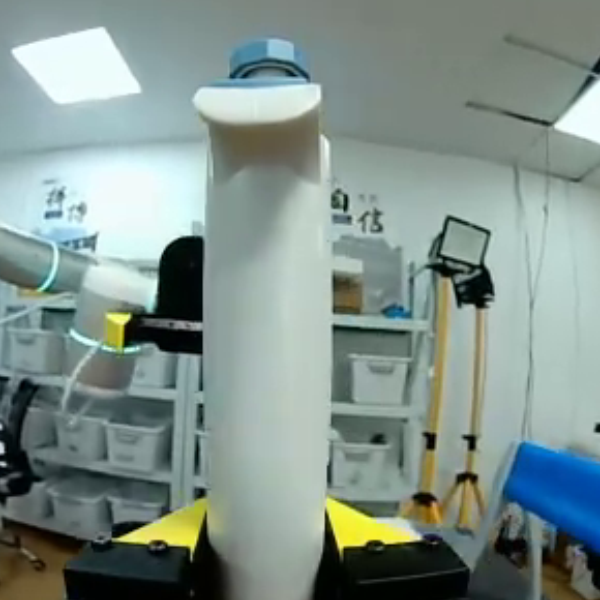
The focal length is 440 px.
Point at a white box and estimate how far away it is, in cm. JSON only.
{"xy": [377, 377], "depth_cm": 202.6}
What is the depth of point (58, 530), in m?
2.06
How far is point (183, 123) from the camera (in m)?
2.57
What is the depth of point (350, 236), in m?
2.62
